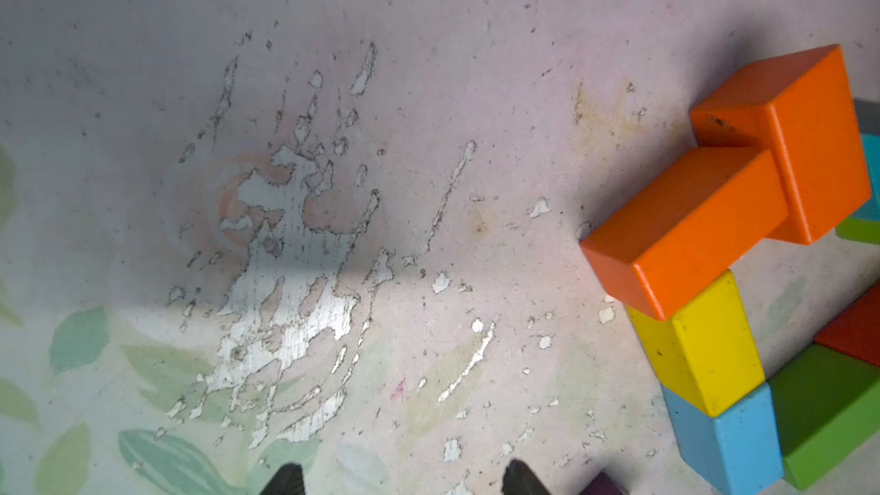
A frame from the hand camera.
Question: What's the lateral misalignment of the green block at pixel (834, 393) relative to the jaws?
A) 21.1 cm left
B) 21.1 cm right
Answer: B

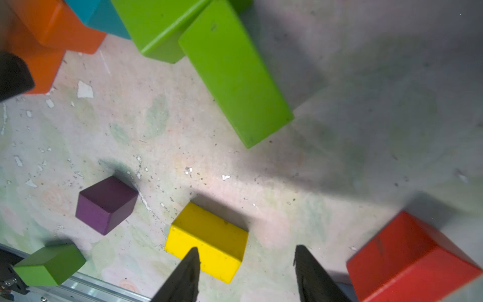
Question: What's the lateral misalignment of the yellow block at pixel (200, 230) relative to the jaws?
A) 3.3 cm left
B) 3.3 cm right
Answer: A

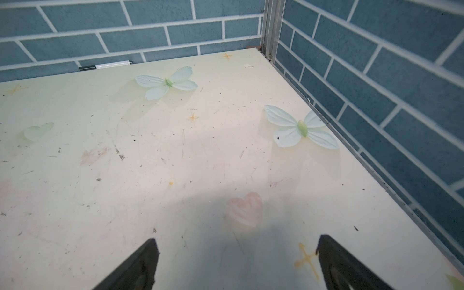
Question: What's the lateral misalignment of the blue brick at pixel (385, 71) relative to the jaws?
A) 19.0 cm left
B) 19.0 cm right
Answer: B

